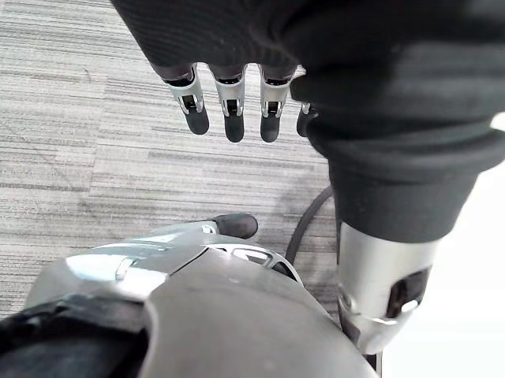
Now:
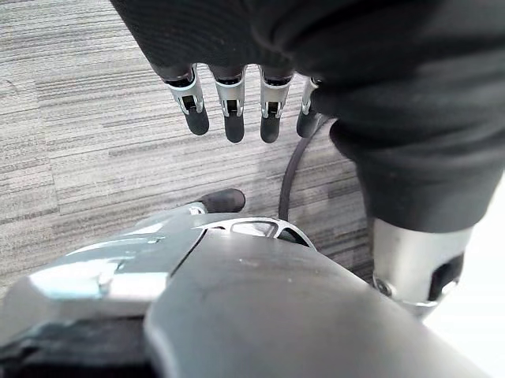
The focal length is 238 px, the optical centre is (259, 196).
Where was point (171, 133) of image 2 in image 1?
[208, 150]
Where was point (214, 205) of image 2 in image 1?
[226, 227]
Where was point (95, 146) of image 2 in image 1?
[138, 143]
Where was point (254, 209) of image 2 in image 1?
[263, 241]
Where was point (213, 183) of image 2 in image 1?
[232, 205]
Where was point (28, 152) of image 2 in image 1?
[81, 133]
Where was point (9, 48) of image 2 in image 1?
[95, 43]
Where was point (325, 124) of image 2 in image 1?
hidden
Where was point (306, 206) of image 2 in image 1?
[316, 254]
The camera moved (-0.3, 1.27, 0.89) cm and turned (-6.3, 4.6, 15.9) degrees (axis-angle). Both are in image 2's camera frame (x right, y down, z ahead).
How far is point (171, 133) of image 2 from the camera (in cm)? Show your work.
Same point in image 1: (208, 150)
Lens distortion: small
Corrected for the turn = (208, 150) rotated by (6.3, -4.6, -15.9) degrees = (171, 141)
Disparity in y = 141 - 133 = 8 px, too small to triangulate
Estimated depth ≈ 54.1 cm
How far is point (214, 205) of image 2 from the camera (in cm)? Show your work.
Same point in image 1: (226, 227)
Lens distortion: small
Corrected for the turn = (226, 227) rotated by (6.3, -4.6, -15.9) degrees = (213, 212)
Disparity in y = 212 - 205 = 7 px, too small to triangulate
Estimated depth ≈ 53.3 cm
